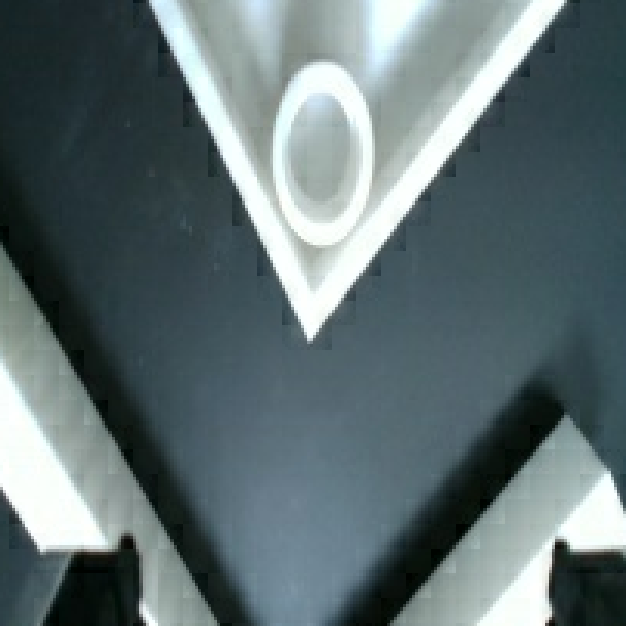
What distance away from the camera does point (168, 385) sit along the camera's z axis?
0.193 metres

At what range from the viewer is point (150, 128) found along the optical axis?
0.583 feet

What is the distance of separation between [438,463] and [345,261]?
7.8cm

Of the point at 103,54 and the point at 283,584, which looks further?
the point at 283,584

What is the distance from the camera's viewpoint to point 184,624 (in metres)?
0.189

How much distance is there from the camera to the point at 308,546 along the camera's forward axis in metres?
0.208

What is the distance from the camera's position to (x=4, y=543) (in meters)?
0.202

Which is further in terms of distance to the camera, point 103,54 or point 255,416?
point 255,416

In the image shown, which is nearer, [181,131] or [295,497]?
[181,131]

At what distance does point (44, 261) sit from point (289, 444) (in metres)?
0.101

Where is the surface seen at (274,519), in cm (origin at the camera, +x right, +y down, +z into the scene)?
(-1.6, 4.9, 20.5)

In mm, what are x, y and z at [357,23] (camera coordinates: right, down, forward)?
(16, -57, 172)

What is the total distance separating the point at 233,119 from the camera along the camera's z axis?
155 millimetres

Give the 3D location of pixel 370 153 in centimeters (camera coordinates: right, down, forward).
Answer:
(1.8, -2.8, 15.2)

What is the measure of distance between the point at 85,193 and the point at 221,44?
0.060m

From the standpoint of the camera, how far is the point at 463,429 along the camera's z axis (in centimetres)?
20.3

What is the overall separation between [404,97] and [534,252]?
0.064 metres

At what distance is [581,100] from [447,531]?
10.9cm

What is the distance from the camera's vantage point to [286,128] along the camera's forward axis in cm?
15.2

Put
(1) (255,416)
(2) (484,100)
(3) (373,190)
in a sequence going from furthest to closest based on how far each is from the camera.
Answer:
(1) (255,416) > (3) (373,190) > (2) (484,100)

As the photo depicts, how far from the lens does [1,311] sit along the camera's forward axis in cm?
16.7

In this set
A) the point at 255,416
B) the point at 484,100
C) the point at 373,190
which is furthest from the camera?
the point at 255,416

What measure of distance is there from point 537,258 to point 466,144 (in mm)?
40
